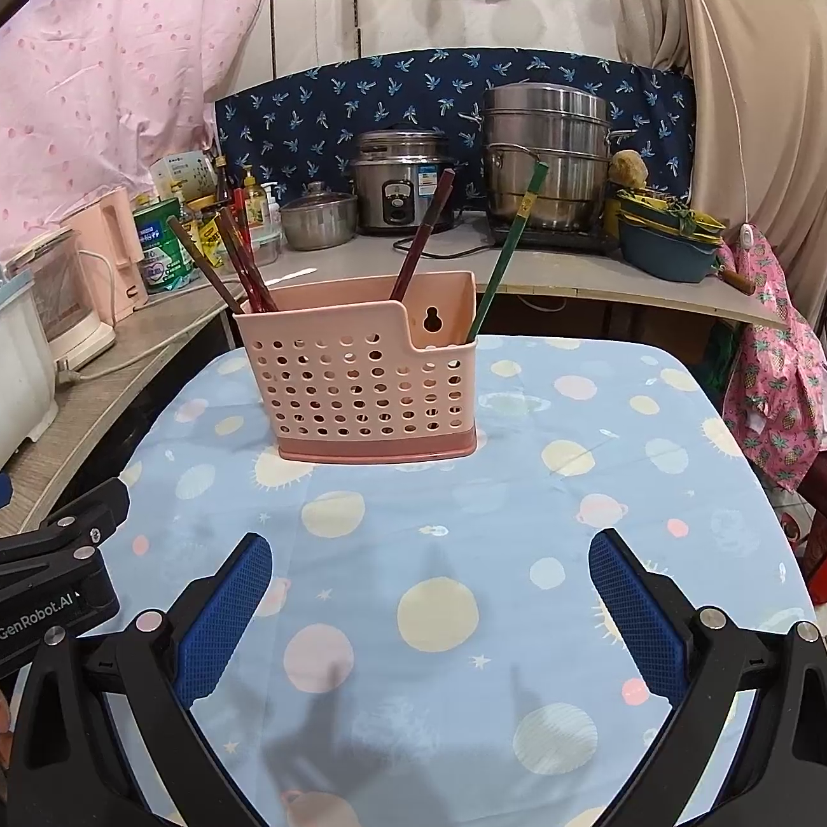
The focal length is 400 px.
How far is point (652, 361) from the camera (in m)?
0.461
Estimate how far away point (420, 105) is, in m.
0.819
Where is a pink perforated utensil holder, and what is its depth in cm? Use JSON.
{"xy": [363, 377], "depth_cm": 29.4}
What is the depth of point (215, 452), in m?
0.364
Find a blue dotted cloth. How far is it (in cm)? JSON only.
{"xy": [430, 664], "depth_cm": 21.0}
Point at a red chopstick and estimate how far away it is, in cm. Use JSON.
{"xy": [444, 187], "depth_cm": 20.9}
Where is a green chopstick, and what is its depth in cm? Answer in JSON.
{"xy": [540, 170], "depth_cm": 19.9}
